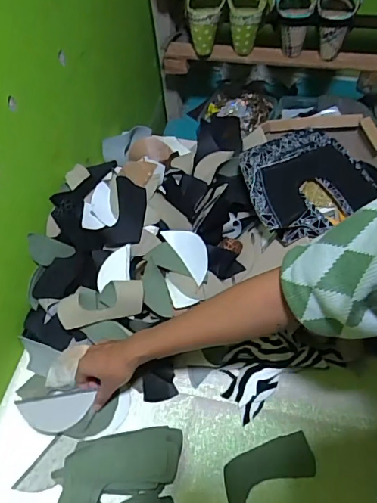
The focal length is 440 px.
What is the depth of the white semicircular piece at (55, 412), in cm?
60.8
